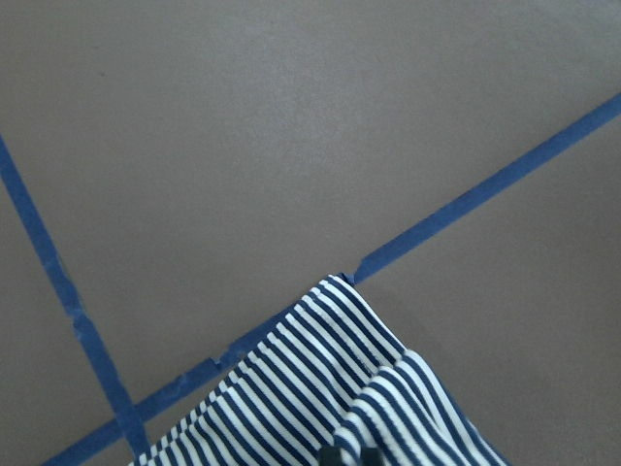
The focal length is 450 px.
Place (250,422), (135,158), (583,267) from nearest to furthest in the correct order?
(250,422) → (583,267) → (135,158)

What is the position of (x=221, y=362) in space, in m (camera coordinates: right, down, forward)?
(-0.044, 0.064, 0.221)

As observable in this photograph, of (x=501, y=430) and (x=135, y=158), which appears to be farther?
(x=135, y=158)

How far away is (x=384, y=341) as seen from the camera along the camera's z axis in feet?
0.704

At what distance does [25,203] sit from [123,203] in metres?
0.056

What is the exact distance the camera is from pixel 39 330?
0.749 ft

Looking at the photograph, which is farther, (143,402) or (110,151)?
(110,151)

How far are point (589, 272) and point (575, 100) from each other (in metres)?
0.099

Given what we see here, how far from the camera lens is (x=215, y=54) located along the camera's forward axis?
0.898 ft

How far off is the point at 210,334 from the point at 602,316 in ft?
0.638

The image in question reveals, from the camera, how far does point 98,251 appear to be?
9.45 inches

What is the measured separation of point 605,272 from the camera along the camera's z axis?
22.7 cm

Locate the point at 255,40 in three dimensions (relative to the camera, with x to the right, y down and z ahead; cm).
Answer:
(-3.4, -11.7, 27.6)

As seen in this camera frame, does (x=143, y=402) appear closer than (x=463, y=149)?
Yes

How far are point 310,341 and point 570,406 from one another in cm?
12.5

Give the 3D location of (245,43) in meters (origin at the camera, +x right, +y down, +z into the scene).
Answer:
(-0.040, -0.116, 0.275)

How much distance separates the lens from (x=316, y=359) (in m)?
0.213

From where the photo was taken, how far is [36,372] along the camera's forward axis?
22.2 cm

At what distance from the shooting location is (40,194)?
0.823 ft

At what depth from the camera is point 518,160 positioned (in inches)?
9.67

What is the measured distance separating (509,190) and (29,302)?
0.260 meters

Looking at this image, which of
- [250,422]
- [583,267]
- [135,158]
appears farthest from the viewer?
[135,158]

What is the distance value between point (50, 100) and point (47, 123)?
16 millimetres
